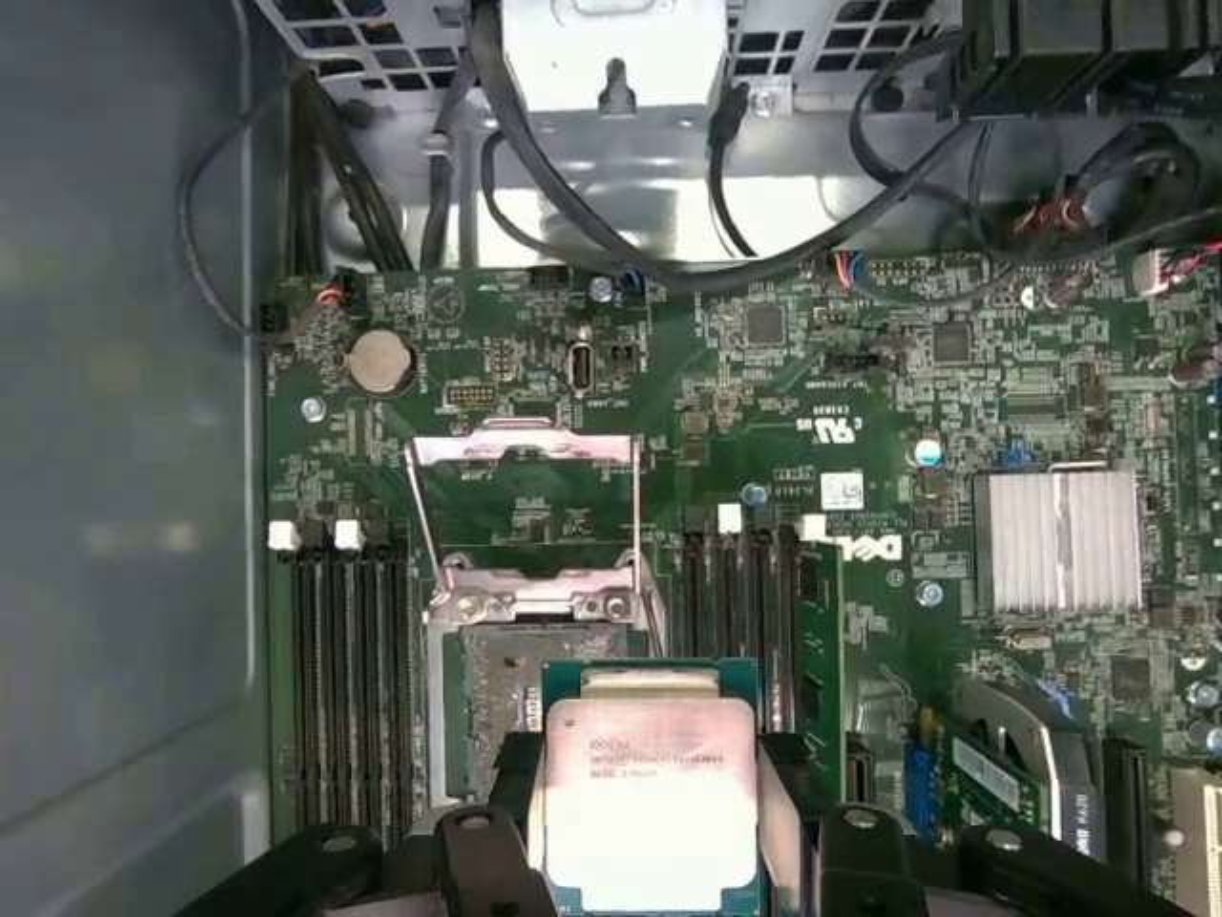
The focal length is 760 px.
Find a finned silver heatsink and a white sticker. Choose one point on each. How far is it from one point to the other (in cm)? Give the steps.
Finned silver heatsink: pixel (1058, 535), depth ≈ 22.4 cm
White sticker: pixel (842, 488), depth ≈ 23.7 cm
Gap across the image ≈ 6.2 cm
Depth gap = 23.7 − 22.4 = 1.3 cm
Distance = √(gap across the image² + depth gap²) = √(6.2² + 1.3²) = 6.3 cm
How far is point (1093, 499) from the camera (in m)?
0.225
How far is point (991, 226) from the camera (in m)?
0.237
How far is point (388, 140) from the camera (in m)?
0.263
